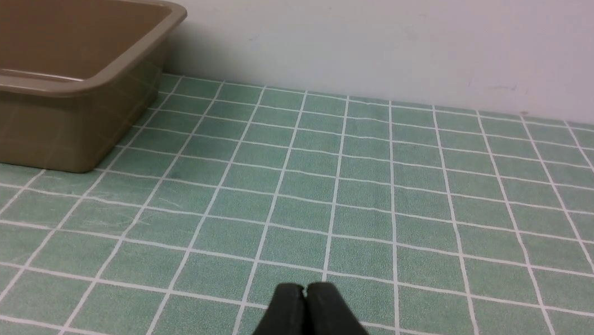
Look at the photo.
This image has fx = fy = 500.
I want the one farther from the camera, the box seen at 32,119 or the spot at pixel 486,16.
It's the spot at pixel 486,16.
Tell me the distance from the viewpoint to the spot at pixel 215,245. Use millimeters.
359 millimeters, roughly.
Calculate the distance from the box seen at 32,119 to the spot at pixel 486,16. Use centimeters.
Just about 44.4 centimeters.
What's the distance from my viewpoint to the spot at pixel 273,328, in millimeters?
About 85 millimeters from the camera.
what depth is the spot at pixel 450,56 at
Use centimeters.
Estimated at 57.0 centimeters.
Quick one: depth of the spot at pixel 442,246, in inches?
Approximately 15.4 inches.
